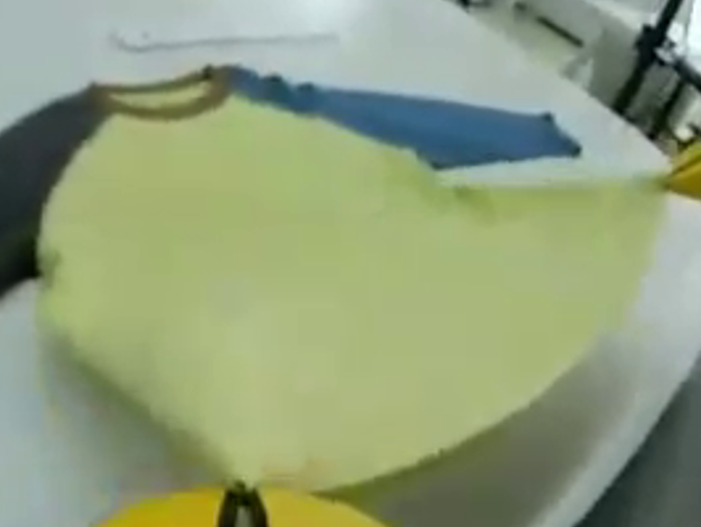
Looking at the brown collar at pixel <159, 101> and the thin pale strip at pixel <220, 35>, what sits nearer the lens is the brown collar.
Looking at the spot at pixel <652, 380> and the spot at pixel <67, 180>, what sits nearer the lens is the spot at pixel <67, 180>.
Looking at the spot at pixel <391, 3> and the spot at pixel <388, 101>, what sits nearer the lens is the spot at pixel <388, 101>.
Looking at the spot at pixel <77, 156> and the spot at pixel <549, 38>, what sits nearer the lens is the spot at pixel <77, 156>.
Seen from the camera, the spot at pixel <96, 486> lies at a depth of 218 millimetres.
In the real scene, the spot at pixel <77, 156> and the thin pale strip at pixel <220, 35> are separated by 304 millimetres, point to point.
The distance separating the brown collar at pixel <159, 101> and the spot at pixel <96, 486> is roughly 343 millimetres.
